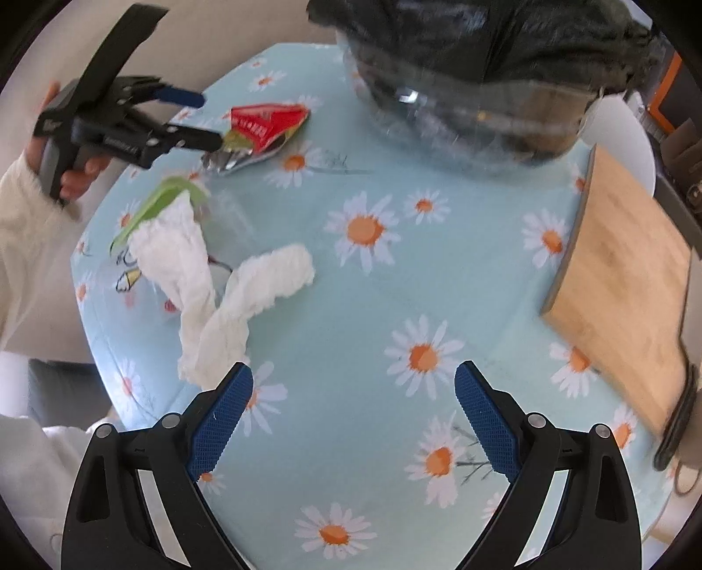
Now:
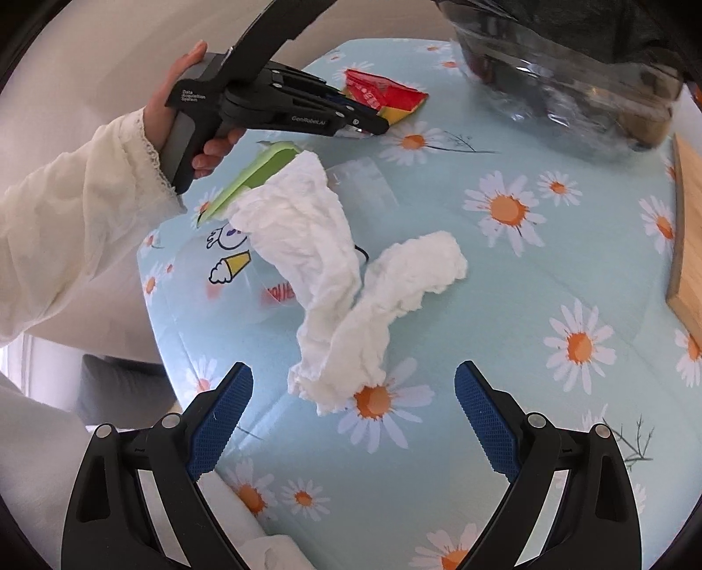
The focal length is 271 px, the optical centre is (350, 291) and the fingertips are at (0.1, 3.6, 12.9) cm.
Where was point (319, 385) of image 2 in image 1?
[198, 372]
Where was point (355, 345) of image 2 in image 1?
[220, 339]
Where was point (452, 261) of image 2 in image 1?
[301, 271]
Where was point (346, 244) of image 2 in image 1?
[203, 264]
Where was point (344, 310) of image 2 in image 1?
[208, 314]
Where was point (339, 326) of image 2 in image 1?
[205, 327]
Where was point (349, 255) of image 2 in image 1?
[205, 273]
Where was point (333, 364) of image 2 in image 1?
[204, 356]
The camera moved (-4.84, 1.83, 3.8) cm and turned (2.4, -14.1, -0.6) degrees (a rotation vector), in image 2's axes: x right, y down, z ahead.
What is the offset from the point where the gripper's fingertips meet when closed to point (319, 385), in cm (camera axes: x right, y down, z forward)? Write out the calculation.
Same point in image 1: (198, 372)
Lens distortion: too large to triangulate
Estimated depth ≈ 13.2 cm
Right of the camera ≈ -1.6 cm
Down from the camera ≈ 4.8 cm
From the fingertips = (right, down, depth) − fingertips = (-1.6, 4.8, 13.2) − (0.1, 3.6, 12.9) = (-1.7, 1.2, 0.3) cm
If I closed now, would that point be between the fingertips? maybe
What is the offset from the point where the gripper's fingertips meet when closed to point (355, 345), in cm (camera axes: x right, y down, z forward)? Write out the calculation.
Same point in image 1: (220, 339)
Lens distortion: too large to triangulate
Estimated depth ≈ 13.3 cm
Right of the camera = (x − centre x) × depth ÷ focal length = (355 − 350) × 13.3 ÷ 271 = 0.2 cm
Down from the camera = (y − centre y) × depth ÷ focal length = (345 − 291) × 13.3 ÷ 271 = 2.7 cm
From the fingertips = (right, down, depth) − fingertips = (0.2, 2.7, 13.3) − (0.1, 3.6, 12.9) = (0.1, -0.9, 0.4) cm
If I closed now, would that point be between the fingertips? maybe
